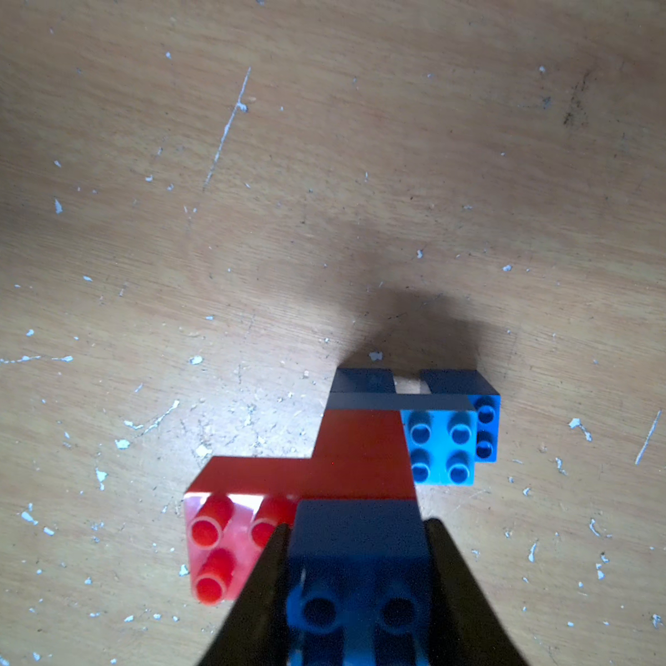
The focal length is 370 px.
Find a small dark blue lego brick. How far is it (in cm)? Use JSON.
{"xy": [359, 558], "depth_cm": 7.1}
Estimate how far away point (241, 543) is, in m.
0.096
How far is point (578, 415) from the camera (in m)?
0.207
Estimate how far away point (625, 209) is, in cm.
18.8
